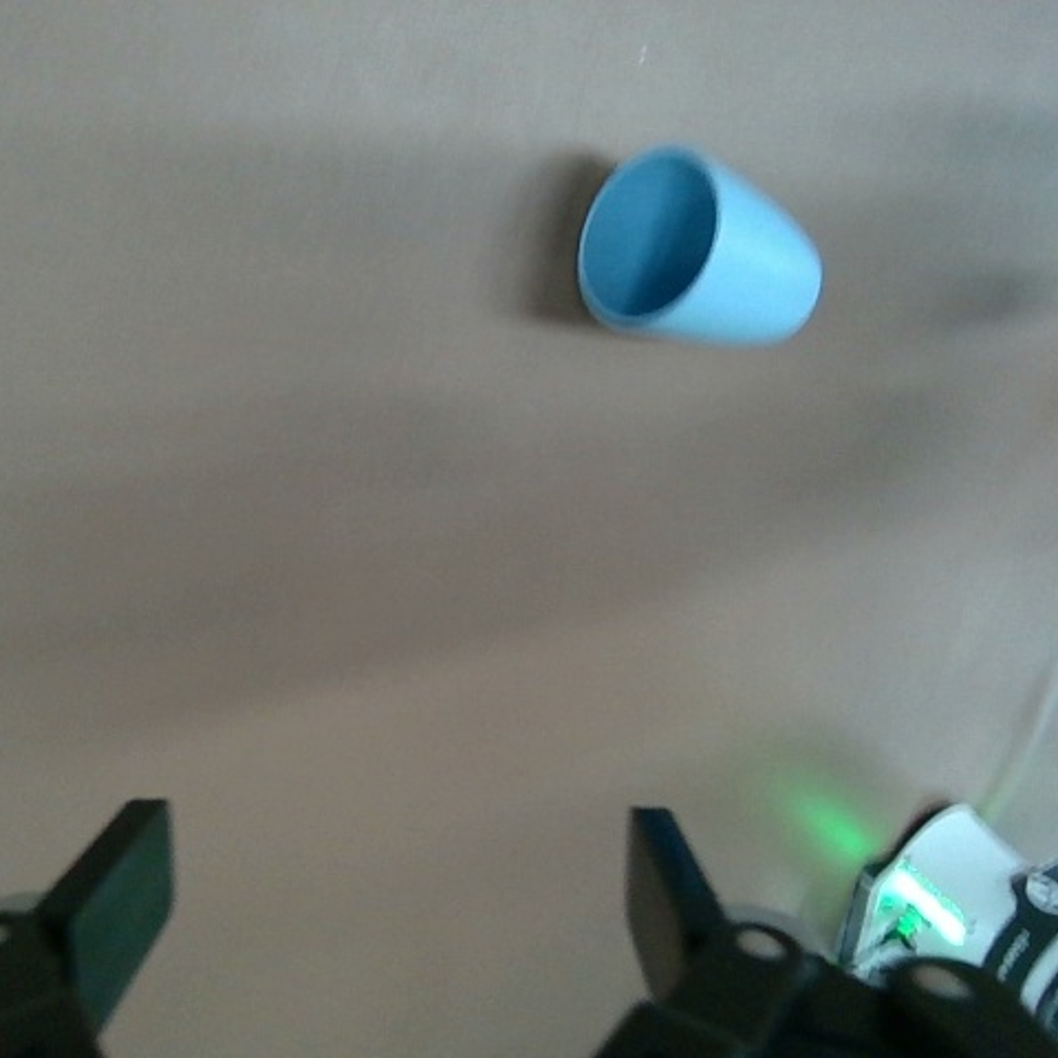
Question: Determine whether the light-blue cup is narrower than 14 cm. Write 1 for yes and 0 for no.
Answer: 1

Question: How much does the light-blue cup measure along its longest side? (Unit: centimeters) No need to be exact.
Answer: 11 cm.

